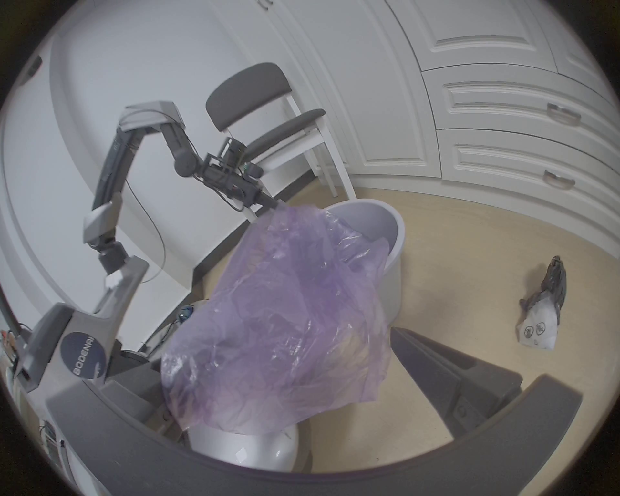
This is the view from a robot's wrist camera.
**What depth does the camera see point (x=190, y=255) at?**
About 990 mm.

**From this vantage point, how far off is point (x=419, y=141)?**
About 449 mm.

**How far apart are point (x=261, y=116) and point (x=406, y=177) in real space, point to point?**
About 1005 mm.

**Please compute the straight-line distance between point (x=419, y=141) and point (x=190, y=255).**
About 1371 mm.

